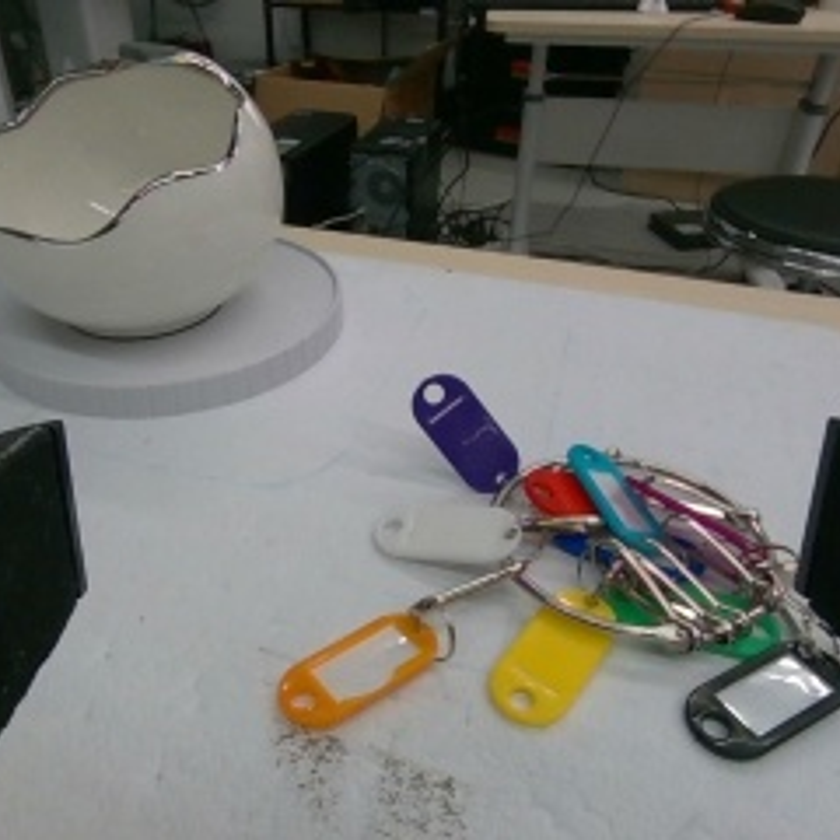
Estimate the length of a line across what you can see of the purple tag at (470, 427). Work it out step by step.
Real size: about 2.0 cm
Edges: (442, 450), (489, 413)
Size in pixels = sqrt((489 - 442)^2 + (450 - 413)^2) = 60 px
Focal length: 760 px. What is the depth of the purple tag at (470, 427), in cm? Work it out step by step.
Distance = focal length * real size / size in pixels = 760 * 2.0 / 60 = 25.3 cm
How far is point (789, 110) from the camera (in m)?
1.634
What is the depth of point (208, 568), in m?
0.239
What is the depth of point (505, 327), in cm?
37.0
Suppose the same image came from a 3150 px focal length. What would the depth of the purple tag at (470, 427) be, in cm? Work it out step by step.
Distance = focal length * real size / size in pixels = 3150 * 2.0 / 60 = 105.0 cm
